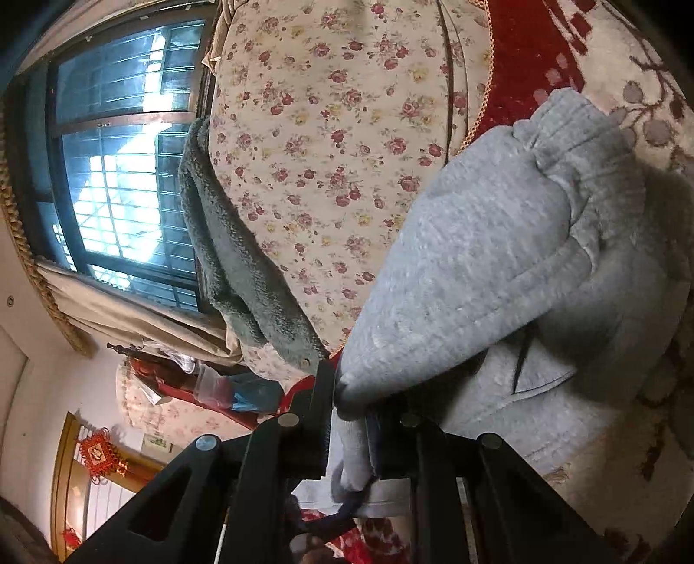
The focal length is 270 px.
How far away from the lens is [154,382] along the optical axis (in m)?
1.189

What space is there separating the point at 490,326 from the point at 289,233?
52.0 cm

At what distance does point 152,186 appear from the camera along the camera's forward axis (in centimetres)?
104.5

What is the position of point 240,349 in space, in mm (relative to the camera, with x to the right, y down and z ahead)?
(-469, 226, 1138)

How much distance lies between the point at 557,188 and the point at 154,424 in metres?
2.234

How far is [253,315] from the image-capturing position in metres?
0.710

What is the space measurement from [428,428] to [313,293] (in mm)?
561

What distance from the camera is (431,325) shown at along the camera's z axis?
3.49 inches

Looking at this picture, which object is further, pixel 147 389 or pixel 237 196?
pixel 147 389

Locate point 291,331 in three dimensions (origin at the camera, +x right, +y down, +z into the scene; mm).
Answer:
(-137, 85, 691)

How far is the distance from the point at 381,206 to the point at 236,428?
1687 mm

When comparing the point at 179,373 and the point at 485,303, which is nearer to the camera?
the point at 485,303

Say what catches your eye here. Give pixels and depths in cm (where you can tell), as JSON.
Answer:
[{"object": "red knotted ornament", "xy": [102, 456]}, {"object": "grey-green fleece", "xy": [243, 269], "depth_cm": 62.8}, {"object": "gathered cuff", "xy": [577, 130]}, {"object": "flowered cushion", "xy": [330, 143], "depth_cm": 39.6}]

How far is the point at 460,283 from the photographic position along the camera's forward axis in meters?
0.087

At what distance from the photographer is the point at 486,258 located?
0.083 meters

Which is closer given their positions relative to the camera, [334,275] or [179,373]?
[334,275]

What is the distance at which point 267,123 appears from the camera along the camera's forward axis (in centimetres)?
40.6

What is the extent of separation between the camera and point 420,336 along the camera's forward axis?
0.294ft
